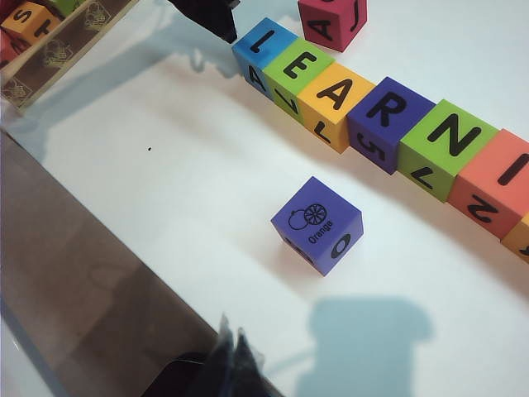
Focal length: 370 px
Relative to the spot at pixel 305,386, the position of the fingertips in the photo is higher.
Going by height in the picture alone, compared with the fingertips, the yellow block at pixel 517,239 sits higher.
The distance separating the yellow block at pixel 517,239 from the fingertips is 26.4 cm.
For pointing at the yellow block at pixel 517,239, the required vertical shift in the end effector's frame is down.
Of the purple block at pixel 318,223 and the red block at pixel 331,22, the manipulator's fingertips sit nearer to the purple block.
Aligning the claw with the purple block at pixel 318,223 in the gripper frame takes 4.4 cm right and 8.9 cm down.
